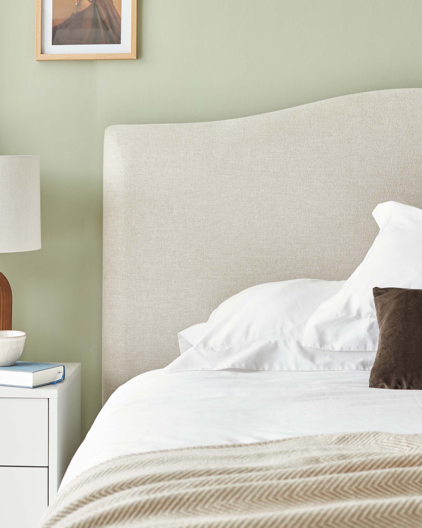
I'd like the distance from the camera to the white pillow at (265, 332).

1.81 m

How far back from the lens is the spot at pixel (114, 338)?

2.15 m

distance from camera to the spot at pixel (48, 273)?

2.28 m

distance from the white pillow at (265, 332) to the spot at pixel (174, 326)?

0.41 m

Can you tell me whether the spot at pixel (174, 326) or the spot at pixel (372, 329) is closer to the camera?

the spot at pixel (372, 329)

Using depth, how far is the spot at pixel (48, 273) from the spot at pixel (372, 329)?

1.03 m

